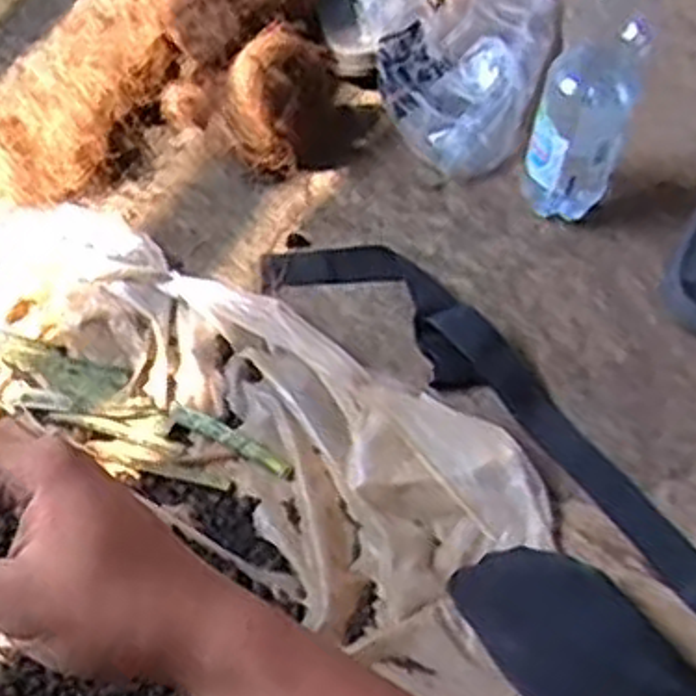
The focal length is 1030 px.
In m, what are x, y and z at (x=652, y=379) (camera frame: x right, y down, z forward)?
(0.230, 0.025, 0.817)

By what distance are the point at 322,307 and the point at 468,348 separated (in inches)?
4.80

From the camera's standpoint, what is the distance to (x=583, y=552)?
727mm

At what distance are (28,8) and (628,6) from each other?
574 mm

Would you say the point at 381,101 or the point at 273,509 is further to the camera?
the point at 381,101

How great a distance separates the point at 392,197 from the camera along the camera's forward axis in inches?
35.63

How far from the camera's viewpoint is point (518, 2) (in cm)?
98.9

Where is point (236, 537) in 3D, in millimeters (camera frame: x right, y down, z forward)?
(-80, 134, 722)

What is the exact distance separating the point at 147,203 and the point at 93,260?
84 mm

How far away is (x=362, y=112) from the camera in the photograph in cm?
96.0

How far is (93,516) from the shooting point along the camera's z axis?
0.352 m

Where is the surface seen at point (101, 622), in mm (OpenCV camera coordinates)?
(-84, 93, 340)

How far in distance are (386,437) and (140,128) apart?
0.377 m

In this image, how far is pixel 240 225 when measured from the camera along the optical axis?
880 millimetres

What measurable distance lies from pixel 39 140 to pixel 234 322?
10.17 inches

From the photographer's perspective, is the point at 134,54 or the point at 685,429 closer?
the point at 685,429

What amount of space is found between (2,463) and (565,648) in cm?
41.9

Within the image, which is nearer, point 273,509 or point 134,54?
point 273,509

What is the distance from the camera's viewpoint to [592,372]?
32.20 inches

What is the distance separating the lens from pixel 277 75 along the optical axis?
33.37 inches

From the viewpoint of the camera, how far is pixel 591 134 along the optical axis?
0.843 metres
